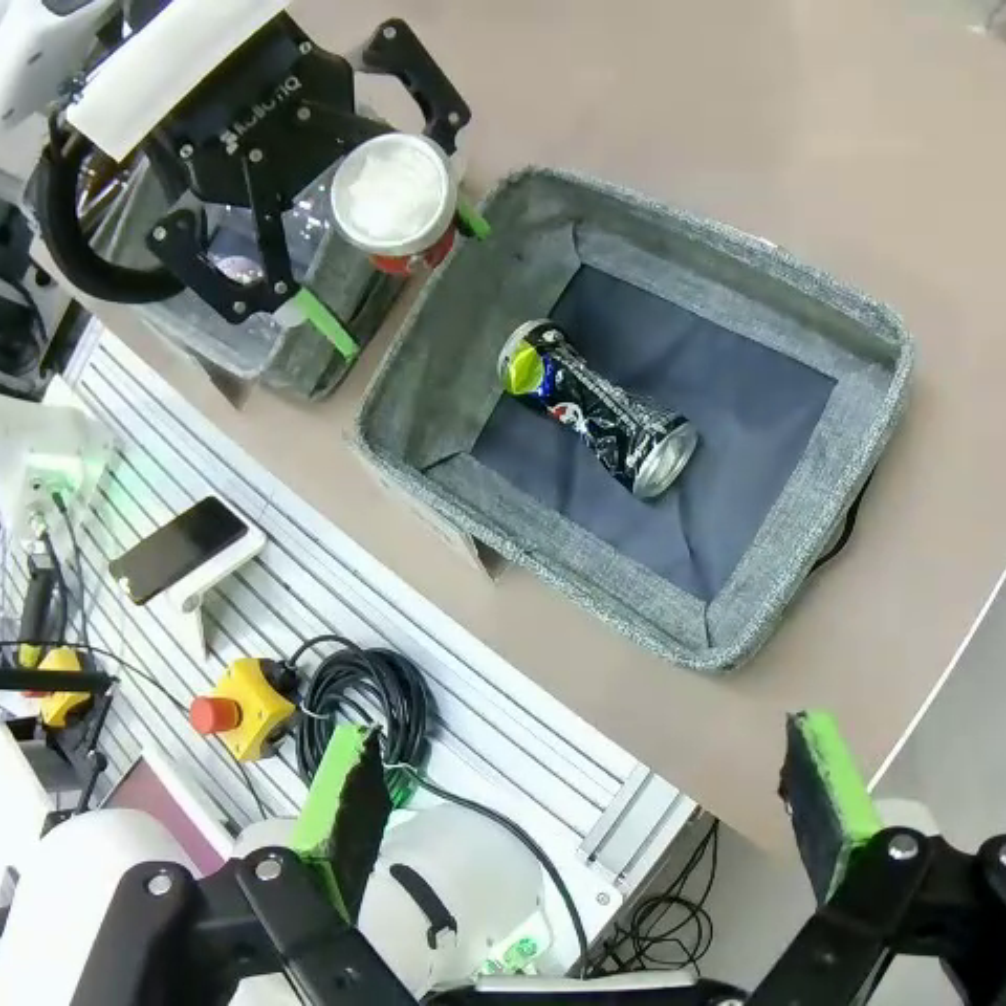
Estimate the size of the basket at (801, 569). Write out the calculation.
Real span ≈ 22.6 cm
Edges: (536, 575), (737, 233)
Apparent span = √((737 − 536)² + (575 − 233)²) = 397 px
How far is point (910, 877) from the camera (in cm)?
8.8
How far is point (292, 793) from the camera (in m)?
0.71
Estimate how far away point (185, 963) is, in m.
0.08
